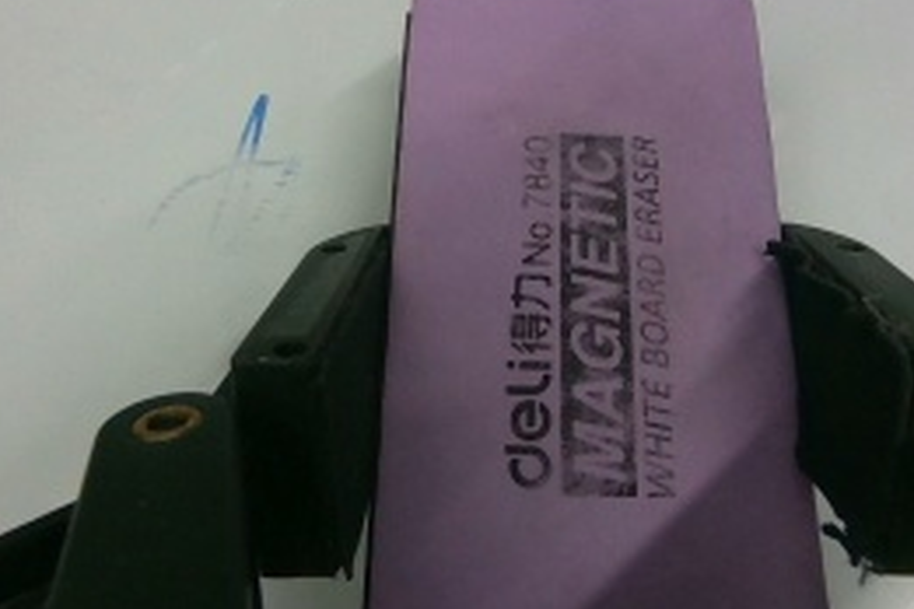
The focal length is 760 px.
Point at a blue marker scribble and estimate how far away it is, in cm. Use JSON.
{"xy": [250, 138], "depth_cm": 13.9}
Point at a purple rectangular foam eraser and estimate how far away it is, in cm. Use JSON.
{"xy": [597, 547], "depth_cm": 7.6}
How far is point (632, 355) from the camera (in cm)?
8.3
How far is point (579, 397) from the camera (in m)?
0.081
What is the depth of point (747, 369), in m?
0.083
